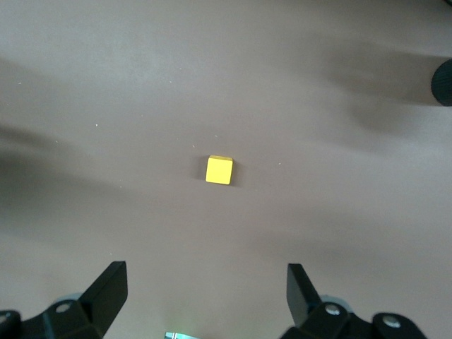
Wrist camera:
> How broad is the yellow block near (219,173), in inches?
1.9 in
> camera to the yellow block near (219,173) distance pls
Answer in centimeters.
56.0 cm
